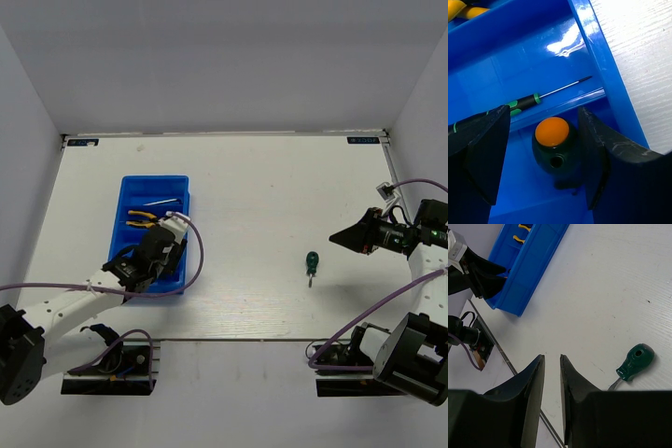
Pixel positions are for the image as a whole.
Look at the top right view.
To pick up the orange cap seen at x=553, y=145, how wide is it across (cm)? Answer in a sentence. -> That'd be about 2.3 centimetres.
What's the 3D distance the thin green-and-black screwdriver seen at x=525, y=103 to the orange cap seen at x=553, y=145 (cm)? Tell me briefly. -> About 6.5 centimetres apart.
Between the orange cap seen at x=553, y=145 and the thin green-and-black screwdriver seen at x=525, y=103, which is at greater depth? Answer in a sentence. -> The more distant is the thin green-and-black screwdriver.
